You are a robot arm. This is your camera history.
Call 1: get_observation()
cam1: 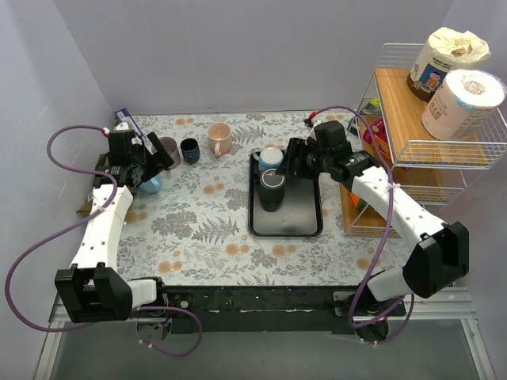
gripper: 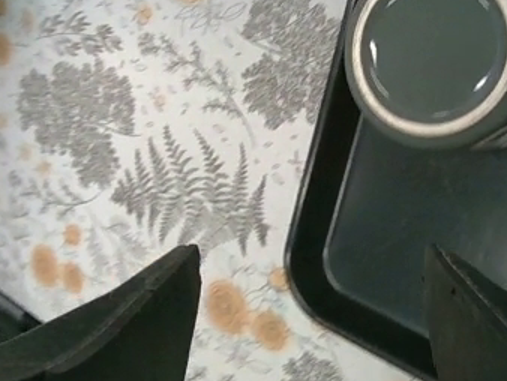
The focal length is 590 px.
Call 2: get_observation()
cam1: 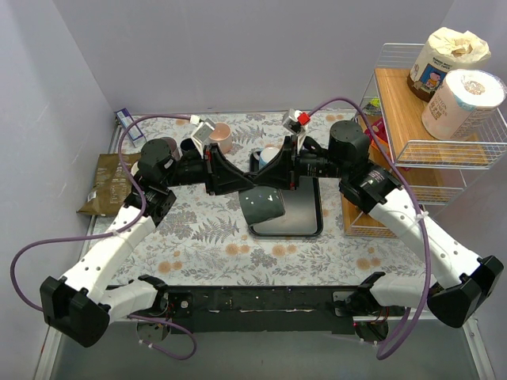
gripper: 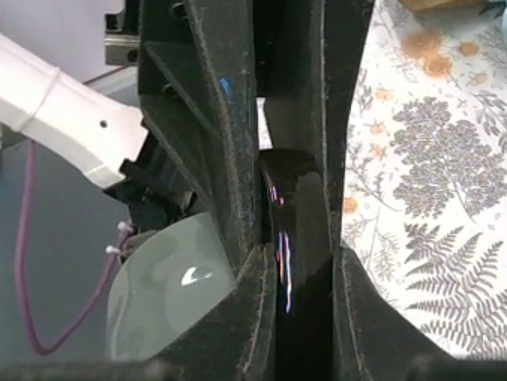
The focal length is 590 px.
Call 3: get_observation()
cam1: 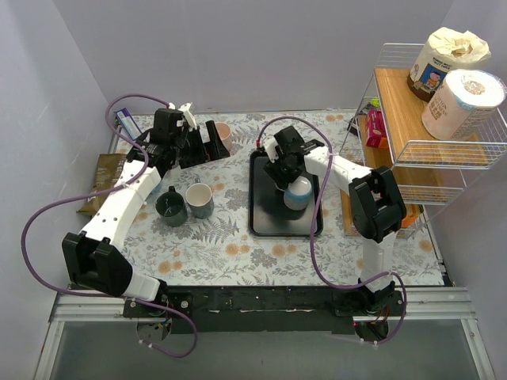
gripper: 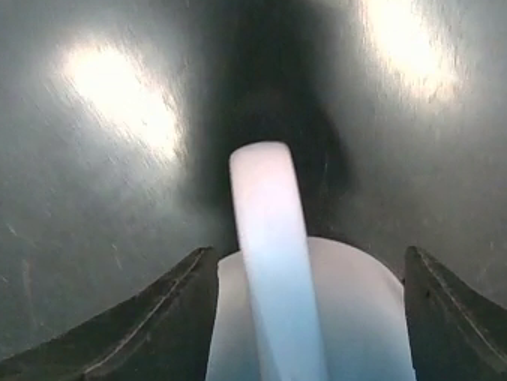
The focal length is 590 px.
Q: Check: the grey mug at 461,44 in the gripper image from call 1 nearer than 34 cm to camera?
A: Yes
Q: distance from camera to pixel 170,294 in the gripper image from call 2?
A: Pixel 170,294 in the gripper image from call 2 sits about 17.5 cm away.
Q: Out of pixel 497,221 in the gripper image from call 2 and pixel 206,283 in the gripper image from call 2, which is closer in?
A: Going with pixel 206,283 in the gripper image from call 2.
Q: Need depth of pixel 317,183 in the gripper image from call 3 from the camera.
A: Around 18.5 cm.
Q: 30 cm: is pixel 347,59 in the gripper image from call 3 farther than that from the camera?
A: No
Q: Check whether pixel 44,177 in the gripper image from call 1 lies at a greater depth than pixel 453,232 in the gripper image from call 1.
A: Yes
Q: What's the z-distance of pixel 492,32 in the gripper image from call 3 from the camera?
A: Around 16.5 cm.
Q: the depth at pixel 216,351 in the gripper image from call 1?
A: 44.5 cm, roughly.
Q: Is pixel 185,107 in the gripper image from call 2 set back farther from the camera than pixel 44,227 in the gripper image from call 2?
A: No
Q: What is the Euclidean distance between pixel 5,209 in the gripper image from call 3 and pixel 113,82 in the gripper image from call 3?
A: My estimate is 5.4 cm.
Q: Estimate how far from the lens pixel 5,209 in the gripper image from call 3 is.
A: The camera is 18.9 cm from pixel 5,209 in the gripper image from call 3.
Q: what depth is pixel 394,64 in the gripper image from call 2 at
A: Roughly 64.8 cm from the viewpoint.
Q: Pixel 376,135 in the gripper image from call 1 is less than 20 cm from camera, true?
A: No
